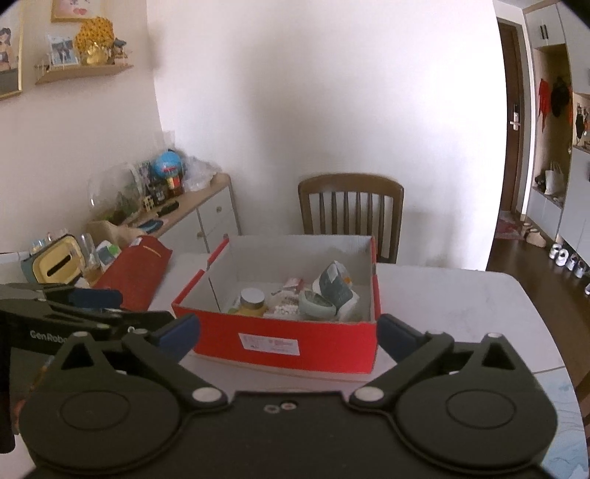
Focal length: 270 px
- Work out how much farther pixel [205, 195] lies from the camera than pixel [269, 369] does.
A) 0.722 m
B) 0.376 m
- A)
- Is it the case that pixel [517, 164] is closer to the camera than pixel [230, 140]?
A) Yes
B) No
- B)
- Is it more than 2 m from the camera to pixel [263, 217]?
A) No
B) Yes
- A)
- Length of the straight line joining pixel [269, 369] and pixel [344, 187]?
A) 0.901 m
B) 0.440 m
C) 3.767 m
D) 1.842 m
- A)
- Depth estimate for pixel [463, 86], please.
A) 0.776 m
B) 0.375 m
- A)
